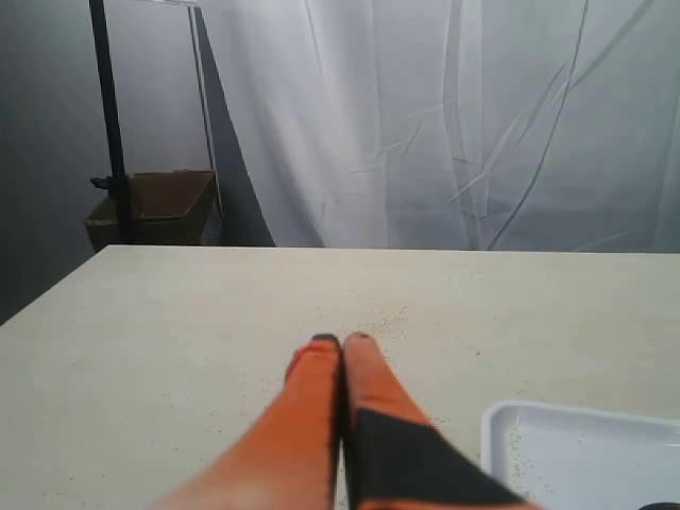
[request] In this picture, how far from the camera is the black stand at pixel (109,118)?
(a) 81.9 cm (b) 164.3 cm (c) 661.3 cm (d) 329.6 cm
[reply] a
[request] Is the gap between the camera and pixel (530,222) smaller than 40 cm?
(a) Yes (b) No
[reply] b
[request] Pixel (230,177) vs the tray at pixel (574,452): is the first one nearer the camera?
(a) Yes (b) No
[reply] b
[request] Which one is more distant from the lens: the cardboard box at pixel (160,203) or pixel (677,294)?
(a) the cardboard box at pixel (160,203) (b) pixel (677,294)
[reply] a
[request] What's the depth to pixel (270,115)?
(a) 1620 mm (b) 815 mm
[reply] b
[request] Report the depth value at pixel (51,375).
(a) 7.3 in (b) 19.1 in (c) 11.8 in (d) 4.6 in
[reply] b
